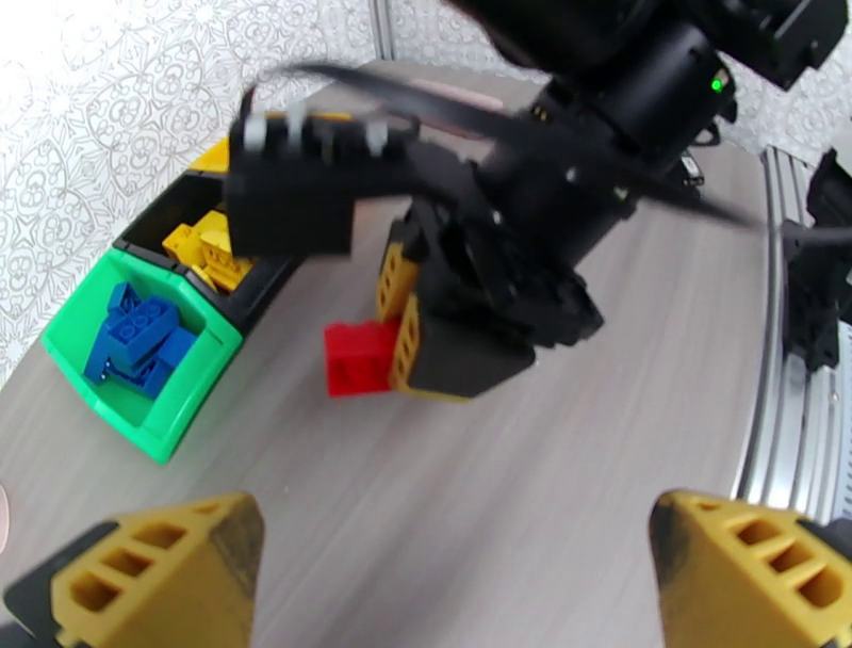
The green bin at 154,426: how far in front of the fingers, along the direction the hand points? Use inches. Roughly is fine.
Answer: 5 in
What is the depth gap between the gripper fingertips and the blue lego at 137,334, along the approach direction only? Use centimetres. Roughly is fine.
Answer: 18 cm
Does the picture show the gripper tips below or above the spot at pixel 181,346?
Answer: below
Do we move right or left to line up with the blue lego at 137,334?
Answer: left
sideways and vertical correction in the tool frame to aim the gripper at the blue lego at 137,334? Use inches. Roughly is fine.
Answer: 9 in left, 2 in down
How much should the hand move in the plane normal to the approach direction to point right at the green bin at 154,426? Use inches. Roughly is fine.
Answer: 8 in left, 4 in down
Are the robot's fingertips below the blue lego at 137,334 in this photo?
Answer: yes
